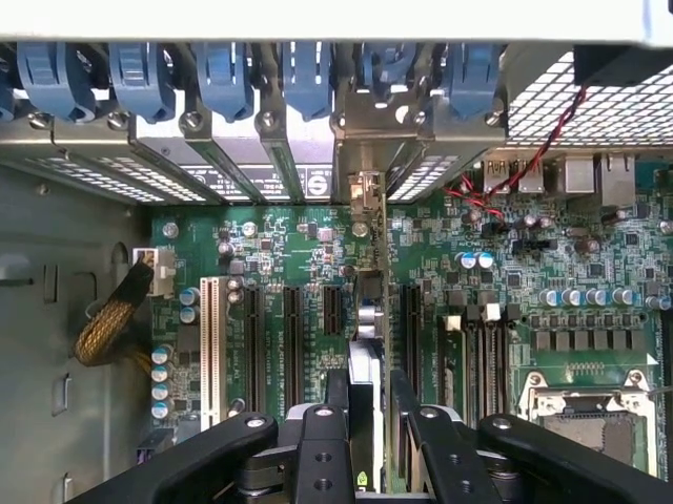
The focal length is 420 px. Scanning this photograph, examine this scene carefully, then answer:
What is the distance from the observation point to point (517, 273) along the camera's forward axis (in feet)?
0.73

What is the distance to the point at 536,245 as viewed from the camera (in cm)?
21.4

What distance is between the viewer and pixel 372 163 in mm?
138

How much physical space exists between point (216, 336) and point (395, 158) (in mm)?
129

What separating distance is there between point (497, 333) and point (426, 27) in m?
0.18

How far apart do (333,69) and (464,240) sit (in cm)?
14.1

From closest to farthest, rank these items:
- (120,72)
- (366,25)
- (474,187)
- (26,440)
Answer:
(366,25)
(120,72)
(26,440)
(474,187)

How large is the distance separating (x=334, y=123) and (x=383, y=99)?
0.58 inches

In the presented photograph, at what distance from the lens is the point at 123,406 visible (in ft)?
0.65

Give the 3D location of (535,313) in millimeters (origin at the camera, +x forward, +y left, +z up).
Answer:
(221, -107, -30)

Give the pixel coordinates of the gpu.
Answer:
(366, 324)

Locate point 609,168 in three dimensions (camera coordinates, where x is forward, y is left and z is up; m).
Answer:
(0.194, -0.130, 0.042)

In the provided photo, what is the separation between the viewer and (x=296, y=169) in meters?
0.15

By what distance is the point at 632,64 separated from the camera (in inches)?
3.35

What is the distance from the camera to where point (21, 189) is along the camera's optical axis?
0.14 m

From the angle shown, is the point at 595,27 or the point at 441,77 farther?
the point at 441,77

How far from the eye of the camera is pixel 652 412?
22.0cm

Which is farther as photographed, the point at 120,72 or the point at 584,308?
the point at 584,308
